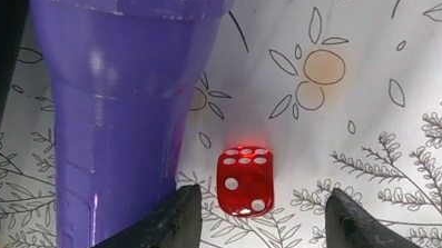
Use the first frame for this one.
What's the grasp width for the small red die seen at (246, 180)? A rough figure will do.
2 centimetres
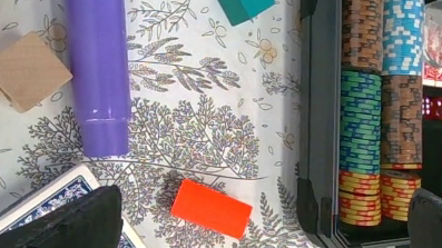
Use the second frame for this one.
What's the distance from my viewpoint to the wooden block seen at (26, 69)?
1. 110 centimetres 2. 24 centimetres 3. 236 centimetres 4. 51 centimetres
2.
